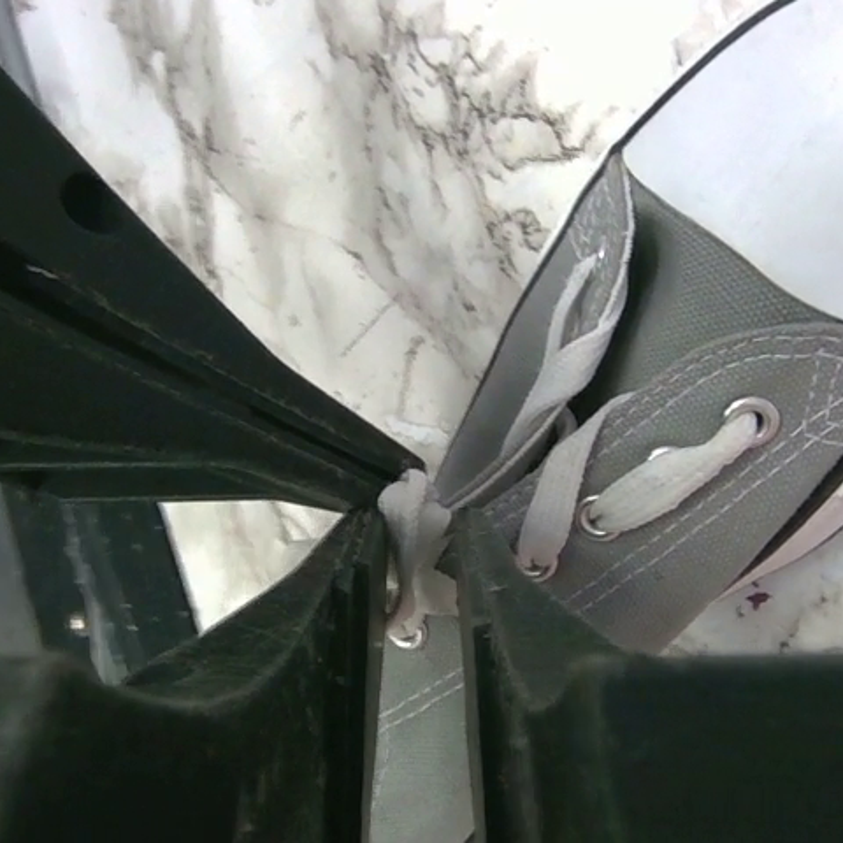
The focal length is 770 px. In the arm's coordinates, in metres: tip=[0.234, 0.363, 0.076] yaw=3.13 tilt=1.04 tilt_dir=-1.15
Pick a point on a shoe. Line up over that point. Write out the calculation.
Shoe: at (785, 285)
Spot straight below the gripper: (572, 501)
Error right in the image ≈ 0.064 m
Error up in the image ≈ 0.042 m
Image right, in the arm's axes = (cos(yaw), sin(yaw)) = (cos(3.13), sin(3.13)) = (-1.000, 0.012)
Image up, in the arm's axes = (-sin(yaw), cos(yaw)) = (-0.012, -1.000)
Move = error right × image right + error up × image up = 0.064 × (-1.000, 0.012) + 0.042 × (-0.012, -1.000) = (-0.065, -0.041) m
Goal = tip + move = (0.234, 0.363) + (-0.065, -0.041) = (0.169, 0.322) m
Length of the move = √((-0.065)² + (-0.041)²) = 0.077 m
Lined up before moving (within 0.02 m)? 0.077 ≥ 0.02, so no
